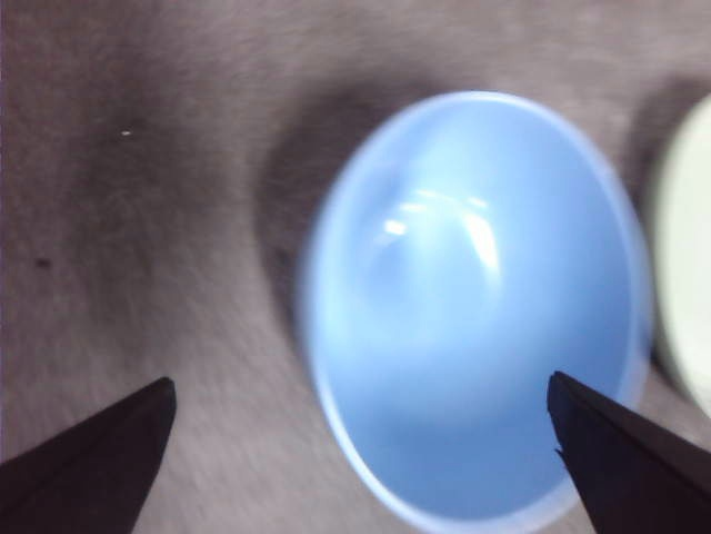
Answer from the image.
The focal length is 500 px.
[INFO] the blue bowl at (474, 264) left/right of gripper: right
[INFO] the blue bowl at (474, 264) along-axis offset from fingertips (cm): 9.9
